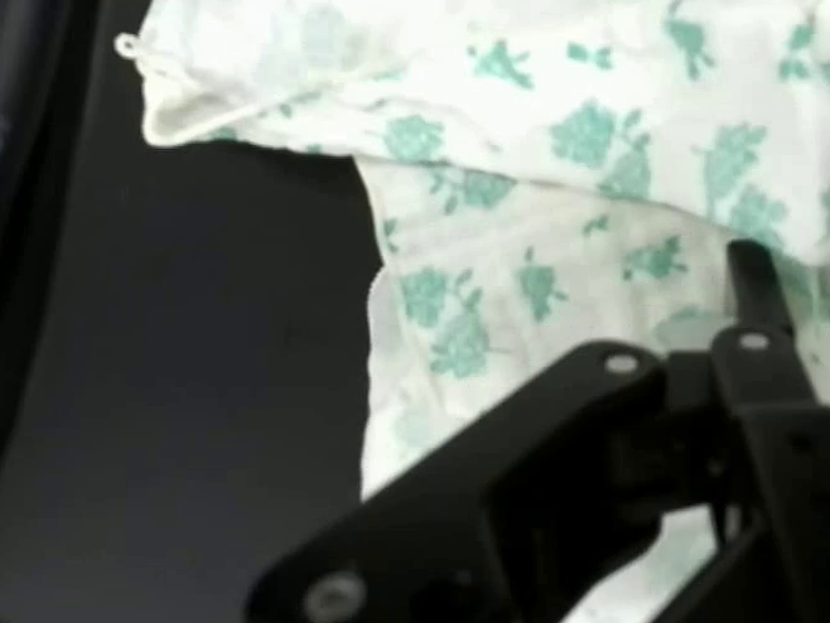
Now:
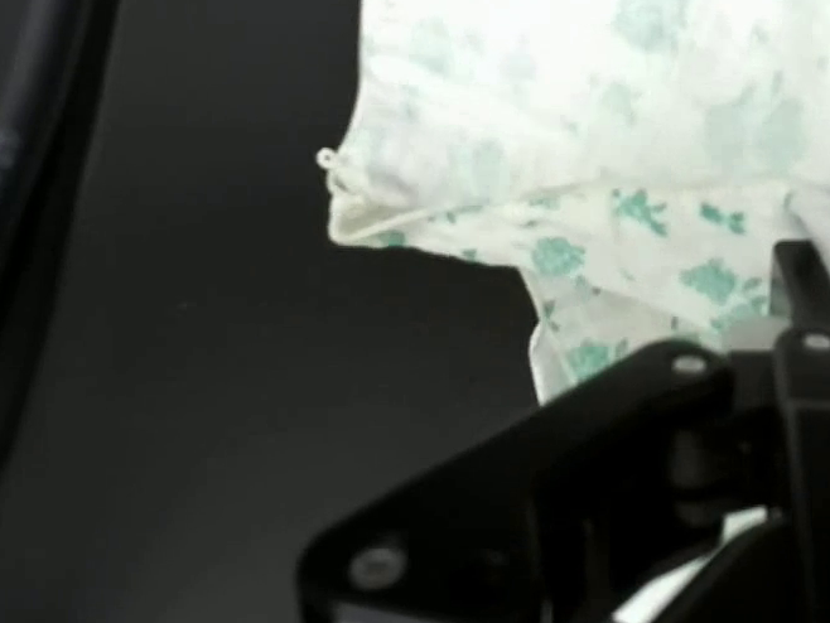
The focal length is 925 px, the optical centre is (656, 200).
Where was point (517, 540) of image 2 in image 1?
on the gripper
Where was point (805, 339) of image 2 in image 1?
on the gripper
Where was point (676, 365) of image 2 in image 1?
on the gripper
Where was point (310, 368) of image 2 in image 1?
[110, 303]
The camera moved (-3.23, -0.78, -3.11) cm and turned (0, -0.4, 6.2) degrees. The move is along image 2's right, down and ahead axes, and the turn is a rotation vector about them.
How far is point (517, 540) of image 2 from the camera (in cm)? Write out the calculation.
Same point in image 1: it moves with the camera, so can't triangulate
Estimated depth ≈ 9.0 cm
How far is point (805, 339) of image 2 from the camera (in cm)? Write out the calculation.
Same point in image 1: it moves with the camera, so can't triangulate
Estimated depth ≈ 12.7 cm
